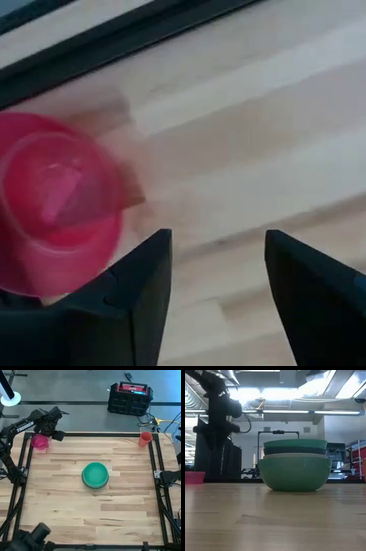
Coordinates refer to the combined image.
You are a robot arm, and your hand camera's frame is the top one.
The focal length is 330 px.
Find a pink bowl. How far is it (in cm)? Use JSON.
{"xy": [33, 203], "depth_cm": 24.1}
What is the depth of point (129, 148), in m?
0.23
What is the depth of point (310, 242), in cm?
23.4
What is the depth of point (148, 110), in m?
0.22
